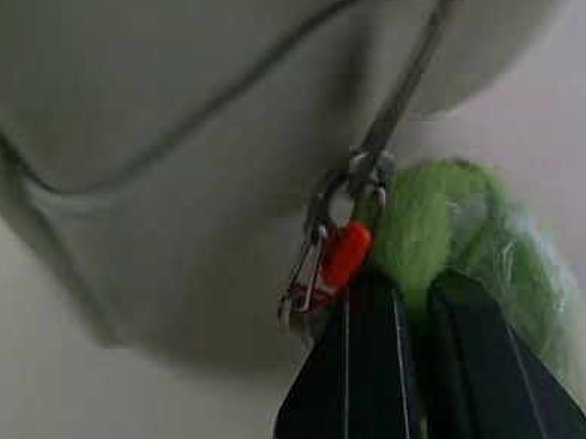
Please tell me the depth of the spot at <517, 286> as seen from the camera. No need to be exact.
Around 4 inches.

Please tell me the depth of the spot at <537, 262> as seen from the camera. No need to be exact.
Around 4 inches.

Please tell me the depth of the spot at <345, 328> as seen from the camera. No need to be exact.
Around 3 inches.

Please tell me the depth of the spot at <363, 324> as seen from the camera. No need to be exact.
Around 3 inches.

Please tell me the depth of the spot at <370, 191> as seen from the camera. No need to be exact.
Around 4 inches.

What's the spatial distance between the spot at <568, 423> and the spot at <345, 328>? No need to be exact.
Around 1 inch.

